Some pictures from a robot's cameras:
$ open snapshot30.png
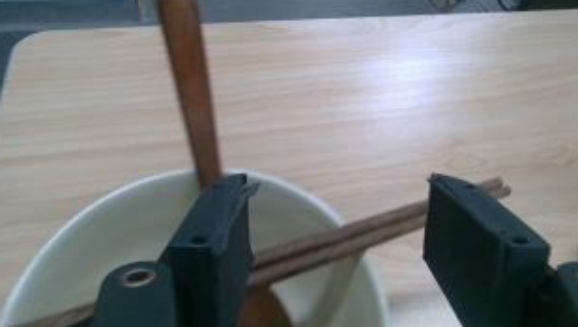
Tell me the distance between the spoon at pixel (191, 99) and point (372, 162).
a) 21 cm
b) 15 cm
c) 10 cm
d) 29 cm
b)

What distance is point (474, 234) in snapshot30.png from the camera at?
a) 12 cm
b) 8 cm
b)

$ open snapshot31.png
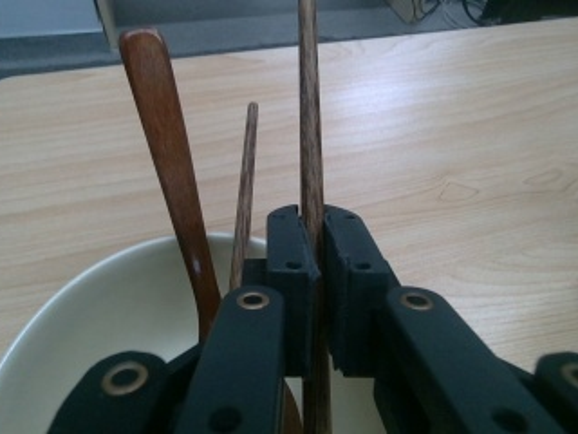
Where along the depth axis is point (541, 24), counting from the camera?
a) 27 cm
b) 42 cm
b)

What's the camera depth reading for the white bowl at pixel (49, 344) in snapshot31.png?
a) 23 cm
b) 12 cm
b)

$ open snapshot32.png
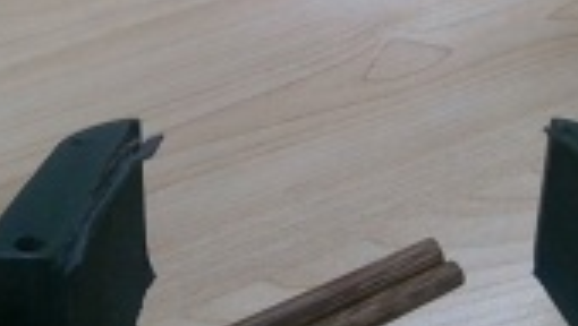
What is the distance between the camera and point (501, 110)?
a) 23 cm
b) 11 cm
a)

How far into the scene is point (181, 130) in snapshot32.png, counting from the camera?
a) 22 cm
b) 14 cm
a)

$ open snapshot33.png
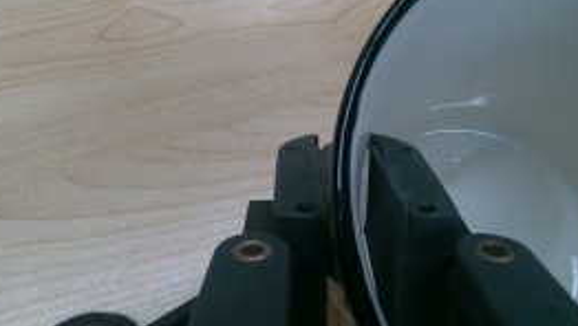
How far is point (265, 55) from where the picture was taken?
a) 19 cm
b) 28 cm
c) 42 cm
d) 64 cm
a)

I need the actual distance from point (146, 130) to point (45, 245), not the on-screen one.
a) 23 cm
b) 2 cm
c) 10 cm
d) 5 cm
d)

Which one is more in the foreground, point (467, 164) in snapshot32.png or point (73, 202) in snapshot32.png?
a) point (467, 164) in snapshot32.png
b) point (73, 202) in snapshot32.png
b)

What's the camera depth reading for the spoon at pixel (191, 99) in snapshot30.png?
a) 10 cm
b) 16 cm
b)

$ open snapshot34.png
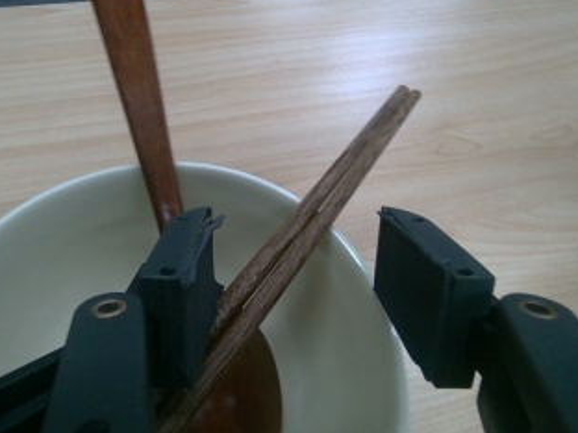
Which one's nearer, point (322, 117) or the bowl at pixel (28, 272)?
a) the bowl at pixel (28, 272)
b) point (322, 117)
a)

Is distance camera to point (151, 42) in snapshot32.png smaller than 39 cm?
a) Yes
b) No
a)

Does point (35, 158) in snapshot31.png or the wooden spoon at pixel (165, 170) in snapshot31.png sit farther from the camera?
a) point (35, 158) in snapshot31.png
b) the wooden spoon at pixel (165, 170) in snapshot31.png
a)

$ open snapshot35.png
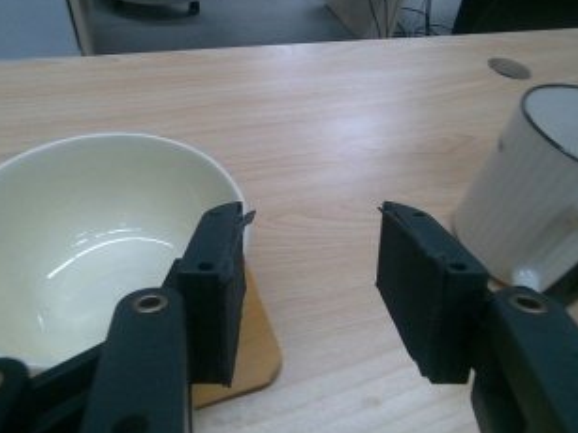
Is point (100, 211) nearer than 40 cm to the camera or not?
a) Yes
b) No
a)

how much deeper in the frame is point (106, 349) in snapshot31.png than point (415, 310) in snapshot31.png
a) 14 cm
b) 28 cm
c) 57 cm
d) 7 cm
d)

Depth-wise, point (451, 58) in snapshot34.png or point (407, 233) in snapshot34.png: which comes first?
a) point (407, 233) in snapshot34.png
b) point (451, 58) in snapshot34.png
a)

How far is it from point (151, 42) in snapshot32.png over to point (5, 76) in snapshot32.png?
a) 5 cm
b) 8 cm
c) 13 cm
a)

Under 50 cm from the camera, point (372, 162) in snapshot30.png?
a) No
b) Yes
b)

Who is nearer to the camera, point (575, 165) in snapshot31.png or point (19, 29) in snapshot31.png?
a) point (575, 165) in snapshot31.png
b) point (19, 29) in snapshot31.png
a)

